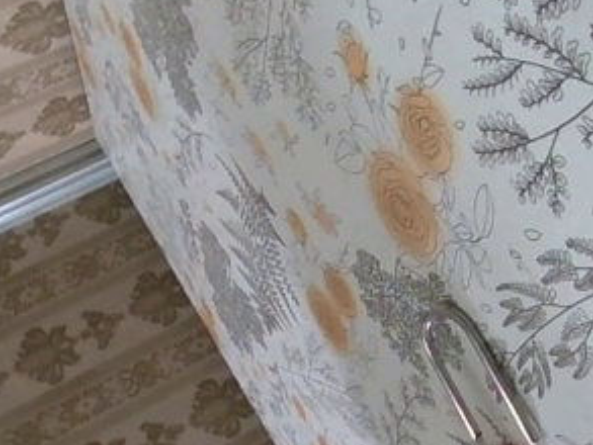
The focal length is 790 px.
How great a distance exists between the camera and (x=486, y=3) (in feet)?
0.640

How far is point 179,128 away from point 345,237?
207mm

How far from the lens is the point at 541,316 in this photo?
9.11 inches

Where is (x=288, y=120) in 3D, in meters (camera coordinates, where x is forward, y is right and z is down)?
(0.341, -0.004, -0.043)

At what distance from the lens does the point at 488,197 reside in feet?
0.754

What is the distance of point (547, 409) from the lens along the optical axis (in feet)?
0.828

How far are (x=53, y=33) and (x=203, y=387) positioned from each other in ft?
1.259

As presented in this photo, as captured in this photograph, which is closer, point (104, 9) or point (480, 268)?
point (480, 268)

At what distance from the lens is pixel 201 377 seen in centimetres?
83.5

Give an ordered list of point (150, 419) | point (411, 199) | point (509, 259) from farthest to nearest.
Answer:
1. point (150, 419)
2. point (411, 199)
3. point (509, 259)

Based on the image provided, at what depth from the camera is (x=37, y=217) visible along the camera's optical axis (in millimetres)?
898

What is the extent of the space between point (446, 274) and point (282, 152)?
0.388ft

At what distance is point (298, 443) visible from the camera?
63.5 centimetres

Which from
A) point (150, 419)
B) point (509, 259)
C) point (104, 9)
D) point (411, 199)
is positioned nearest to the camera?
point (509, 259)

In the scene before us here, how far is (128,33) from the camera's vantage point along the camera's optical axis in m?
0.524

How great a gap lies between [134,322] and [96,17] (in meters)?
0.372

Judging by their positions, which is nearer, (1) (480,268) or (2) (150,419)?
(1) (480,268)

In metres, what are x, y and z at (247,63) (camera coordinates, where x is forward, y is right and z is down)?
(0.354, -0.022, -0.069)

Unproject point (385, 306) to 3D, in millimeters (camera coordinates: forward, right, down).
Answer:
(337, 38, 36)

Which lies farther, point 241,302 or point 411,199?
point 241,302

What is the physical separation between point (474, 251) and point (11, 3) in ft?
1.859

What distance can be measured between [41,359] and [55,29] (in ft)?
1.113

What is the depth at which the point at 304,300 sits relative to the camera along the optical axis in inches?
17.18
